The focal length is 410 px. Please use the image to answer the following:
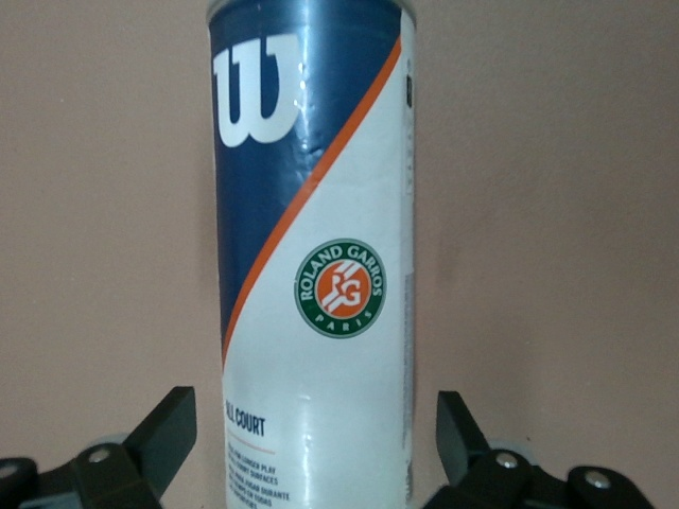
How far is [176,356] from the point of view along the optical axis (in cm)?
20.8

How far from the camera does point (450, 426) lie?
13.2cm

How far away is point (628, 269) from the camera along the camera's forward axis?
0.190 metres

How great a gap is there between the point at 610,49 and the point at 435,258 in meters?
0.120

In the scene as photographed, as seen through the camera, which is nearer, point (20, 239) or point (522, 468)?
point (522, 468)

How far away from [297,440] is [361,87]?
111 millimetres

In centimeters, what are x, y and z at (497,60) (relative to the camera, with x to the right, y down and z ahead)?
(7.0, -8.9, 18.4)

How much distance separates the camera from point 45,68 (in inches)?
7.72

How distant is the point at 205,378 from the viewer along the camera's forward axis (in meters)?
0.208

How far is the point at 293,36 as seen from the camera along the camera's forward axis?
0.116 metres

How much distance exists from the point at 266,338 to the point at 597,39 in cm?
19.1

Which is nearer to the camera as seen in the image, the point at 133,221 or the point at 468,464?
the point at 468,464

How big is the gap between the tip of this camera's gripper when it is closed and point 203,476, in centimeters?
9.5

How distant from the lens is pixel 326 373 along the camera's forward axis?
0.128 metres

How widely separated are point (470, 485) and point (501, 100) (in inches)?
6.34

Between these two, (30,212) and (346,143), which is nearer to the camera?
(346,143)

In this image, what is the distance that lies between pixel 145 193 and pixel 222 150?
88 mm

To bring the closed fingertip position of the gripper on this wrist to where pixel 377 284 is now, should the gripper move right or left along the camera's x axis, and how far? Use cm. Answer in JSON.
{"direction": "right", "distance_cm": 2.1}

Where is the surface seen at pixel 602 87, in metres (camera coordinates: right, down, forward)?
(0.116, -0.077, 0.183)

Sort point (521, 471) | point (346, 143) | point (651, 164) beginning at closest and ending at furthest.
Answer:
point (521, 471), point (346, 143), point (651, 164)

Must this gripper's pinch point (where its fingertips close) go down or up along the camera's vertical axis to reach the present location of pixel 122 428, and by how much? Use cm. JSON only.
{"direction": "down", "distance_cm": 2.7}

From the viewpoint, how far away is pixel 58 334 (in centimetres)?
21.0

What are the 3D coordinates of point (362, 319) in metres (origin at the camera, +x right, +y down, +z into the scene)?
(0.006, 0.019, 0.129)

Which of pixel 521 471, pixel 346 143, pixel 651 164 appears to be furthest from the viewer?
pixel 651 164

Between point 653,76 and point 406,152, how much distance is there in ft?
0.439

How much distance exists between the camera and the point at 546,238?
191mm

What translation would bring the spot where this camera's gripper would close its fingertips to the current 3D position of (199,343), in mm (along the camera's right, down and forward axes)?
(-61, -20, 42)
